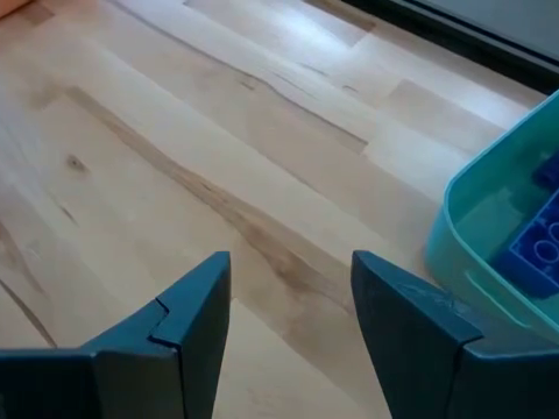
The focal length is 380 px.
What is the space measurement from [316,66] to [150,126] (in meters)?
0.14

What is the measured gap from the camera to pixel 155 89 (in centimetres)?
30.3

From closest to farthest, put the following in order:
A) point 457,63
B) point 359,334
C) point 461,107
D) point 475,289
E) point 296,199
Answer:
point 475,289 < point 359,334 < point 296,199 < point 461,107 < point 457,63

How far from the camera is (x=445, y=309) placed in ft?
0.24

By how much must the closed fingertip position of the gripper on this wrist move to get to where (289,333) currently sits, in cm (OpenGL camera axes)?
(-0.1, -5.1, -10.2)

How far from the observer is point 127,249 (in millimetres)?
235

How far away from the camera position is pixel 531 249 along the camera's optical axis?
20.8cm

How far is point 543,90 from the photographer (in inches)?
11.73

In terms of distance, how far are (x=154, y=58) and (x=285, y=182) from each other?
0.17 metres

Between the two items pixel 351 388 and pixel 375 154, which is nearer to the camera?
pixel 351 388

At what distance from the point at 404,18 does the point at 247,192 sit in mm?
218

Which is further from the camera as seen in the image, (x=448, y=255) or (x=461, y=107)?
(x=461, y=107)

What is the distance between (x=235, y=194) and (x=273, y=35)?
167mm

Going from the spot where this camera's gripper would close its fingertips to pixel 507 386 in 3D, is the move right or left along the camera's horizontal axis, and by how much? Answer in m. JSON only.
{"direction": "right", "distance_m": 0.024}

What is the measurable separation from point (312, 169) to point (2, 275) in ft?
0.69

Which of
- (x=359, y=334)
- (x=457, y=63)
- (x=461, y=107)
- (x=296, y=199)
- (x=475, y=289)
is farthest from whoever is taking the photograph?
(x=457, y=63)

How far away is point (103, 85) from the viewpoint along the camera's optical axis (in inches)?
12.03

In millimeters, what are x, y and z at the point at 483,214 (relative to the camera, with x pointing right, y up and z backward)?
(130, -3, -245)

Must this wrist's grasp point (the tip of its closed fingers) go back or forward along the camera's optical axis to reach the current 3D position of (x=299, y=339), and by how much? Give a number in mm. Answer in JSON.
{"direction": "forward", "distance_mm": 100}

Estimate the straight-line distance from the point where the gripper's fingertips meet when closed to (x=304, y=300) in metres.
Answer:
0.12

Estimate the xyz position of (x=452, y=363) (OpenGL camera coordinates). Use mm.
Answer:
(28, -25, -62)

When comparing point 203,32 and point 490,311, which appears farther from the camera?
point 203,32

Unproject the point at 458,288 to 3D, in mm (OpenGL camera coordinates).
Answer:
(94, -42, -204)

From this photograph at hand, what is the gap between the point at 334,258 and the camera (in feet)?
0.76

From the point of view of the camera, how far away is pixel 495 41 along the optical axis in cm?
30.6

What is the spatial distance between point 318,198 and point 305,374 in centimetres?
10.8

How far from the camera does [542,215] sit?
0.723 ft
